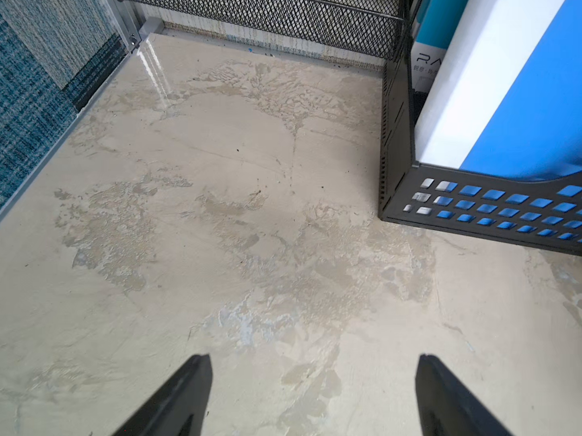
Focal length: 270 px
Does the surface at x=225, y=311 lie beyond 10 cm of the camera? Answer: Yes.
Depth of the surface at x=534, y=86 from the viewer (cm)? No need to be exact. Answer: Around 16 cm.
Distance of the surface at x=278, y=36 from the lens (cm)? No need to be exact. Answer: Close to 39 cm.
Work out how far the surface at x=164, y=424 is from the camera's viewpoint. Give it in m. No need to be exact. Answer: Approximately 0.07 m.
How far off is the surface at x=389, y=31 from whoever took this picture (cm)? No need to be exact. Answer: About 31 cm from the camera.
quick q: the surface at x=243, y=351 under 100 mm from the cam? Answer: No.
